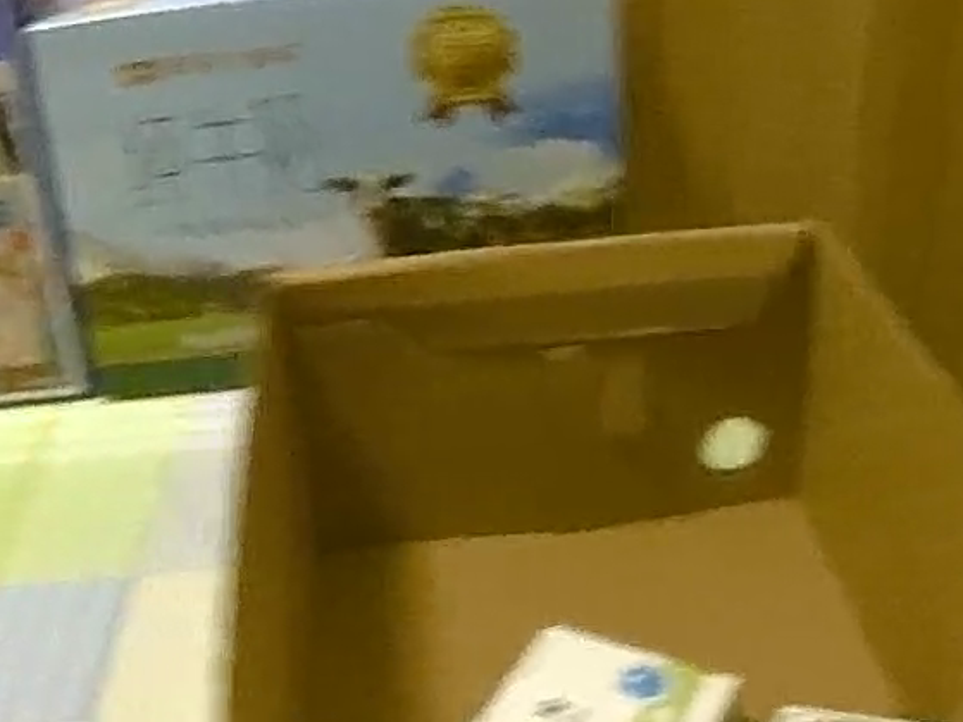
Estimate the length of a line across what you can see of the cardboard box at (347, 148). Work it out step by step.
Actual span ≈ 26.8 cm
Edge pixels: (63, 197), (616, 102)
Span in pixels = √((616 − 63)² + (197 − 102)²) = 561 px
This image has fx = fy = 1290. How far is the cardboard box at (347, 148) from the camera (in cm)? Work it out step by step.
Depth = focal length × actual span ÷ span in pixels = 1290 × 26.8 ÷ 561 = 61.6 cm
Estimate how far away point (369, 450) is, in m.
0.513
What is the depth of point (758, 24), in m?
0.715
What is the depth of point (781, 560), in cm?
51.4
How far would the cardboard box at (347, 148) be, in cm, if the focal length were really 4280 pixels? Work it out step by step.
Depth = focal length × actual span ÷ span in pixels = 4280 × 26.8 ÷ 561 = 204.5 cm
